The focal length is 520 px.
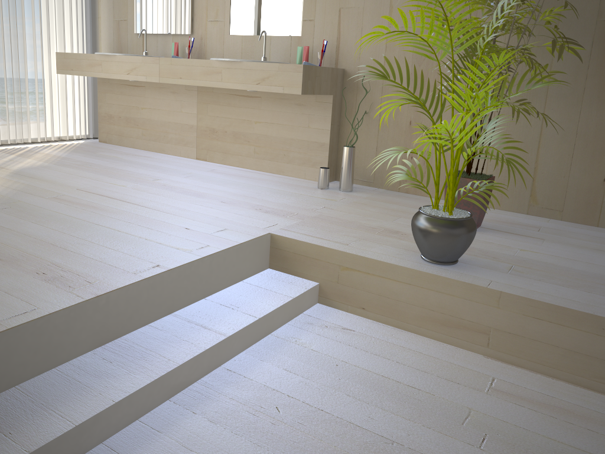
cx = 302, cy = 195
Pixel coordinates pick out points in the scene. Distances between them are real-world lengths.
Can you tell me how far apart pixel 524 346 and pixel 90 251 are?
1.64m

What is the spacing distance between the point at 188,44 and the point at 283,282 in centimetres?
268

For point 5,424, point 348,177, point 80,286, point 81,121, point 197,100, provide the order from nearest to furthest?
1. point 5,424
2. point 80,286
3. point 348,177
4. point 197,100
5. point 81,121

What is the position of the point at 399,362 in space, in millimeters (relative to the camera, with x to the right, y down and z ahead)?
(345, 593, 1858)

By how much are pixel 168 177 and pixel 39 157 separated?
1147 mm

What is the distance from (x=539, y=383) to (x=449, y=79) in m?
1.20

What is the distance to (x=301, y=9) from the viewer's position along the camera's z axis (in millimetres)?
3652

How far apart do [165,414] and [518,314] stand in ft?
4.04

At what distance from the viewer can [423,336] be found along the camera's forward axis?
2062 mm

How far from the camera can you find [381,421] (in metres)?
1.53

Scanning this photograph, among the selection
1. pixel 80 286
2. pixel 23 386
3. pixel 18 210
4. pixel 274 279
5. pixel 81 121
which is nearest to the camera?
pixel 23 386

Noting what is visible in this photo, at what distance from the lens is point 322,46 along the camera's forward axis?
3.48 meters

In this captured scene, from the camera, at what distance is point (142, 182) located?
128 inches

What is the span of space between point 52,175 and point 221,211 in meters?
1.30

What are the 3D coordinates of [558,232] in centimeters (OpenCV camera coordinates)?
(133, 19, 272)

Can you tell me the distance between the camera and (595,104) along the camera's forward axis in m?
2.80

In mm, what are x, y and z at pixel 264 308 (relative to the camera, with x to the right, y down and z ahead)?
(-144, 432, 2006)

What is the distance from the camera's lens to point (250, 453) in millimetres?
1365

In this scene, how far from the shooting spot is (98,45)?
4814 mm

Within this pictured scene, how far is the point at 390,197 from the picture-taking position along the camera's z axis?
3283mm

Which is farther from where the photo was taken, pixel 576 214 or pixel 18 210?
pixel 576 214

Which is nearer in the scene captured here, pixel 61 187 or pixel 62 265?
pixel 62 265

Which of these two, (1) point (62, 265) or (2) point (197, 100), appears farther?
(2) point (197, 100)
